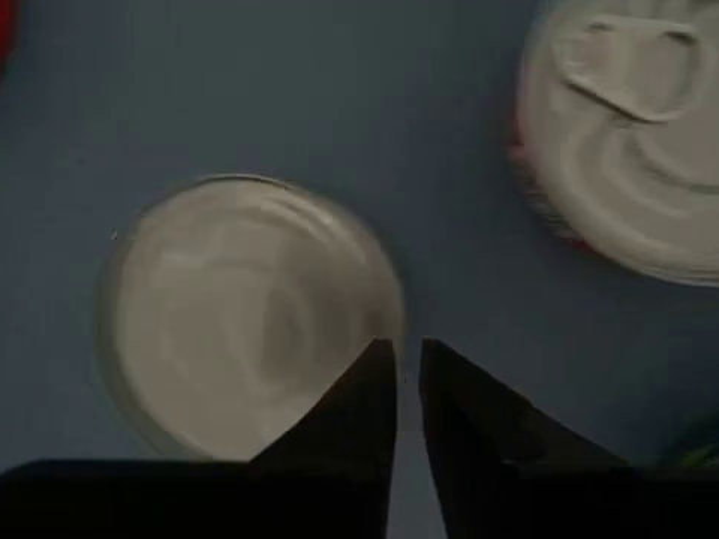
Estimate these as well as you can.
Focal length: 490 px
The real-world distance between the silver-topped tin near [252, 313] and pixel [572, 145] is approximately 9.0 cm.
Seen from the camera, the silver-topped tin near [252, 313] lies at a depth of 13.0 cm.
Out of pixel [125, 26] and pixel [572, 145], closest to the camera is pixel [572, 145].
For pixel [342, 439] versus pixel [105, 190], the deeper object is pixel [105, 190].
